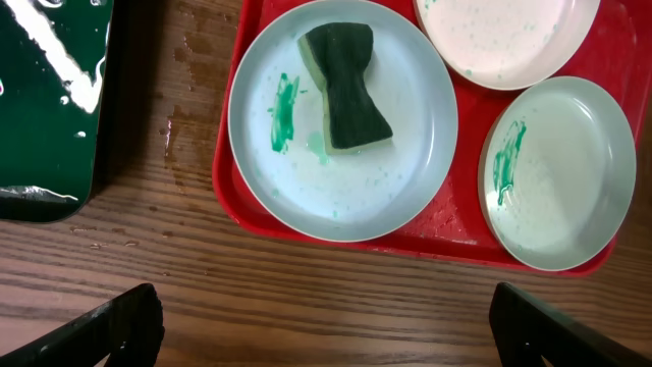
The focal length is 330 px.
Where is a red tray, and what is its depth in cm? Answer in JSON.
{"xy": [446, 233], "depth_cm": 30.7}
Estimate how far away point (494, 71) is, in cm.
29.9
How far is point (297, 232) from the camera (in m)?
0.254
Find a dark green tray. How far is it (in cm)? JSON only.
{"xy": [48, 105], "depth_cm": 21.7}
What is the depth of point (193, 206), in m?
0.249
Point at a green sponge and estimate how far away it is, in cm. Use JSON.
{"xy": [336, 46], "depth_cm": 22.9}
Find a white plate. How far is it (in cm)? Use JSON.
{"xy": [344, 199], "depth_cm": 27.4}
